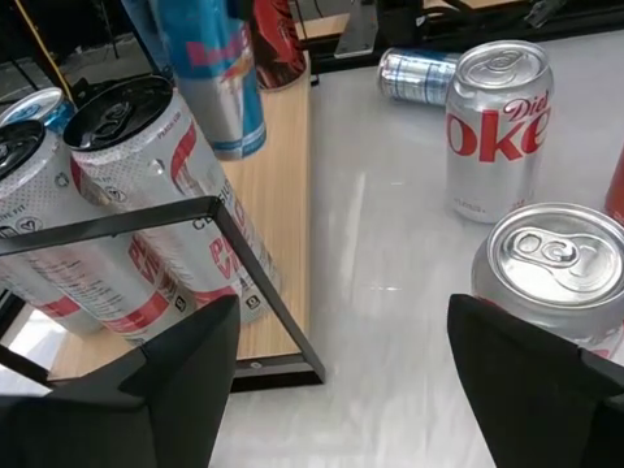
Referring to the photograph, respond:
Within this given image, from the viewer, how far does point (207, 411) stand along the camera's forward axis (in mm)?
81

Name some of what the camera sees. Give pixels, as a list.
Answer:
- blue can (217,72)

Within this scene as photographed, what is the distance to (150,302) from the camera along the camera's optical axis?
257mm

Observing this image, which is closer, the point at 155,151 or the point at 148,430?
the point at 148,430

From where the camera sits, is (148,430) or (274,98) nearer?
(148,430)

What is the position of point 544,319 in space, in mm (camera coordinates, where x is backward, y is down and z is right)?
(-163, 33, 89)

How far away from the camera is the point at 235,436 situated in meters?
0.281

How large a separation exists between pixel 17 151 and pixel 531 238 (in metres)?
0.233

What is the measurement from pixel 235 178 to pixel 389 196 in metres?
0.143

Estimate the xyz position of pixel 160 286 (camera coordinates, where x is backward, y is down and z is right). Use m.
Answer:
(-0.262, 0.033, -0.096)

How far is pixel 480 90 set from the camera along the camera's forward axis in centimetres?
26.0

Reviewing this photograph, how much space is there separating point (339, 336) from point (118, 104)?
0.209m

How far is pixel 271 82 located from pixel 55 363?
13.54 inches

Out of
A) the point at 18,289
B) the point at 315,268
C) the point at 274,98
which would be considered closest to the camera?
the point at 18,289

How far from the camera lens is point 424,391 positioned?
0.268m

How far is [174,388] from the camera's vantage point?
6.6 cm

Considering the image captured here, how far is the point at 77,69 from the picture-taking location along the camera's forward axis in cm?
352.6

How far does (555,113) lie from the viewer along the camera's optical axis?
0.400 metres
